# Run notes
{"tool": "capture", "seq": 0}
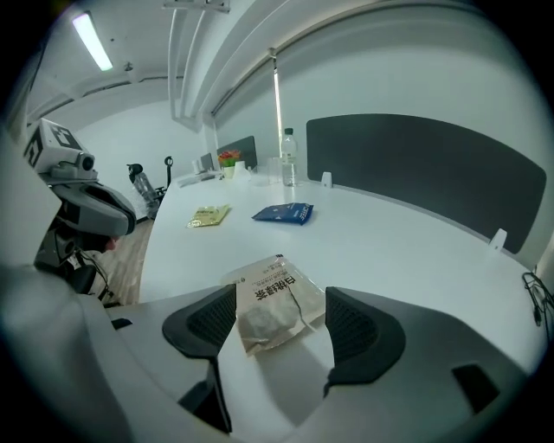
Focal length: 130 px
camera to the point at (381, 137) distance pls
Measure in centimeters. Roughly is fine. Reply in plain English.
Depth: 27 centimetres.

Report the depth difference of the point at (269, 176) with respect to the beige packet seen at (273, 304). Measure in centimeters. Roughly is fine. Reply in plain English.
Looks like 43 centimetres.

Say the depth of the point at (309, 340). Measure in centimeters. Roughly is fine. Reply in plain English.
Maybe 9 centimetres.

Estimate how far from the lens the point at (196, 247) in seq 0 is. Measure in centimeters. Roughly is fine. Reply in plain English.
Maybe 21 centimetres.

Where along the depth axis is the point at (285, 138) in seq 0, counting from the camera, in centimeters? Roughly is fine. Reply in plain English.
I'd estimate 44 centimetres.

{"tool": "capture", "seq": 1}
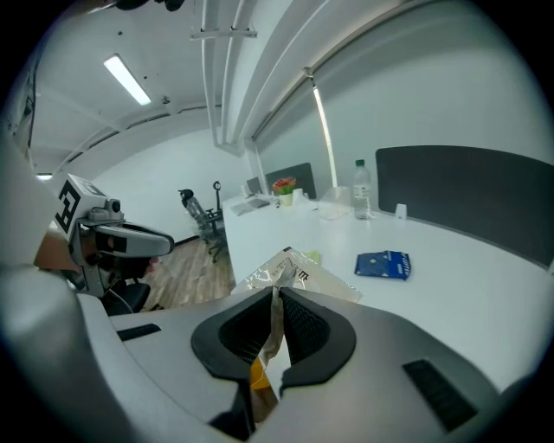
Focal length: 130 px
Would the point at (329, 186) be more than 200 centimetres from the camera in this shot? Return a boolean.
false

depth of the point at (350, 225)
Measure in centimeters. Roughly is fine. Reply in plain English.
Its depth is about 44 centimetres.

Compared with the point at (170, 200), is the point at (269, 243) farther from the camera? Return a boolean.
false

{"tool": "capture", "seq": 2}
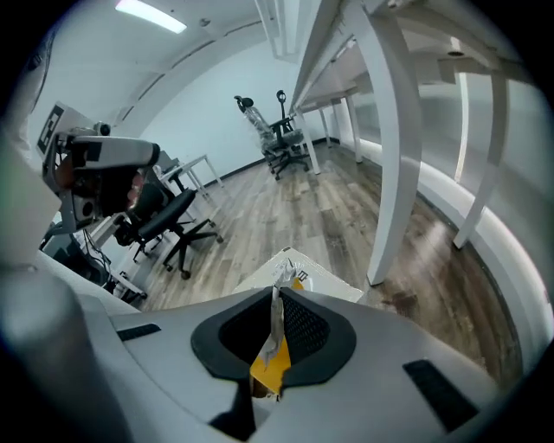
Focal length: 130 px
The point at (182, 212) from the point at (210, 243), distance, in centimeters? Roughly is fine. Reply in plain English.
~38 centimetres

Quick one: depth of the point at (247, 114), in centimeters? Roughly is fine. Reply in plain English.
123 centimetres from the camera.

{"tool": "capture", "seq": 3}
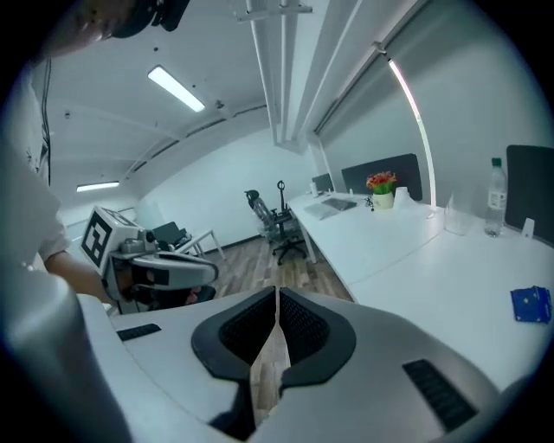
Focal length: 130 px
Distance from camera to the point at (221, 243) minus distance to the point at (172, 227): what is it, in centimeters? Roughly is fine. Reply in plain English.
The point at (221, 243) is 130 centimetres farther back.

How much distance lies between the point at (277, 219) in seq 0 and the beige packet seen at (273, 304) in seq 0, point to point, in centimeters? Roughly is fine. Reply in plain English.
It's about 16 centimetres.

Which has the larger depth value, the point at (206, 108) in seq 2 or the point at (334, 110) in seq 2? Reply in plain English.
I think the point at (206, 108) in seq 2.

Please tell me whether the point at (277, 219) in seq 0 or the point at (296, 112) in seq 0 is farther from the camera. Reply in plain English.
Probably the point at (296, 112) in seq 0.

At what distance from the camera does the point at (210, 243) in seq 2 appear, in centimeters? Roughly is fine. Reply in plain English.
I'd estimate 107 centimetres.

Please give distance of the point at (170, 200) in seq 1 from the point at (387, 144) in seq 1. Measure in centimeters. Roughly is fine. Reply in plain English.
Around 361 centimetres, point to point.

